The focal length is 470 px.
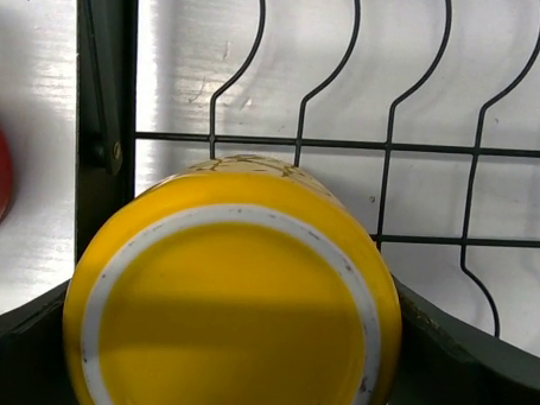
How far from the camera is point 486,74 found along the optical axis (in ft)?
0.69

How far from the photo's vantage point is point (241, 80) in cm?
20.8

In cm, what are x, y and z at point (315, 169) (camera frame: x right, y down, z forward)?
(2.0, -1.5, 21.3)

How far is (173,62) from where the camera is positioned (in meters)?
0.21

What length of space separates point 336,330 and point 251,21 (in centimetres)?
15.2

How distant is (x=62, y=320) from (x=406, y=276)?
16.0 cm

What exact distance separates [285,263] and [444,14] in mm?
161

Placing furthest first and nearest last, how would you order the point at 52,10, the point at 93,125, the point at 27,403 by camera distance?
the point at 52,10, the point at 93,125, the point at 27,403

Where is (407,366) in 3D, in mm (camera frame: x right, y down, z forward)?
(33, 40, 111)

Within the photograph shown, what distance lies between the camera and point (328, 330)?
9.9 cm

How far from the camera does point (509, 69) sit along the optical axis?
20.9cm

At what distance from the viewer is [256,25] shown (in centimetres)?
20.6

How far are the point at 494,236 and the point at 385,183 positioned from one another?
0.06 metres

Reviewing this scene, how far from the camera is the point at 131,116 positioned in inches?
7.36

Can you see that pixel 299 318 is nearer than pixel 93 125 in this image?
Yes

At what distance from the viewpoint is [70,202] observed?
0.703 ft

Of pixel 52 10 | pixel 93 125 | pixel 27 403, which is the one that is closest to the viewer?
pixel 27 403

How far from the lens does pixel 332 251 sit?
0.10 metres

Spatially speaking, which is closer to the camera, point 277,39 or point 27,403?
point 27,403

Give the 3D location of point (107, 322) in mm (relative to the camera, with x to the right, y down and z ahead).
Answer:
(-35, 26, 99)

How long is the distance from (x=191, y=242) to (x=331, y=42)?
14.2cm

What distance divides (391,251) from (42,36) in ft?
0.61
